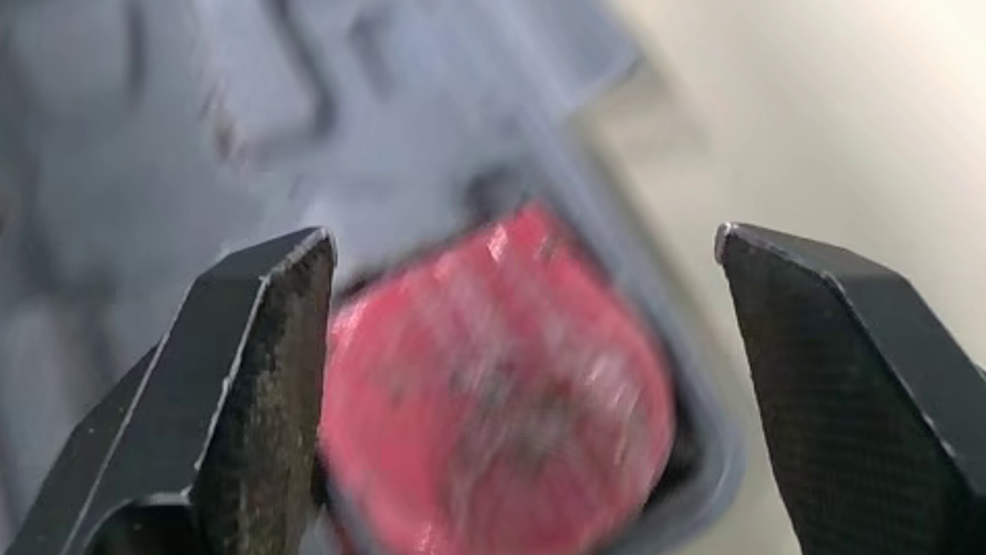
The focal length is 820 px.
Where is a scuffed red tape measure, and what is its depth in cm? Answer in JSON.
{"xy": [496, 433], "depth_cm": 13.9}
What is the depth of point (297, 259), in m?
0.087
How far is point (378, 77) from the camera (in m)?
0.179
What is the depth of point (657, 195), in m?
0.178
